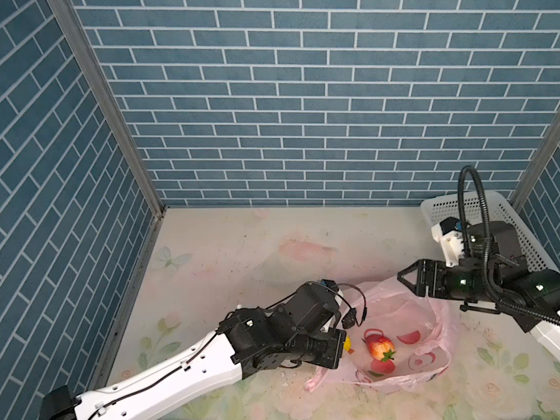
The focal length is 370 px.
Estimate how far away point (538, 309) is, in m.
0.483
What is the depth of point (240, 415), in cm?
82.8
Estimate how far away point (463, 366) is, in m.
0.900
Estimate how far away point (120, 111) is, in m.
1.004
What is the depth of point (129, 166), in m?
1.113
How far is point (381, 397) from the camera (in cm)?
85.4
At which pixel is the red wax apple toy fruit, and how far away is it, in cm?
(380, 348), 88.2 cm
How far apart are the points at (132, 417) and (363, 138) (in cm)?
88.3
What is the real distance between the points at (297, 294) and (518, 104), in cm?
84.8
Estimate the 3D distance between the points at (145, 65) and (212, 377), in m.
0.806
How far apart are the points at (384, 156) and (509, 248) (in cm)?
64.5
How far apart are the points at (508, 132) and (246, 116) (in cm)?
74.2
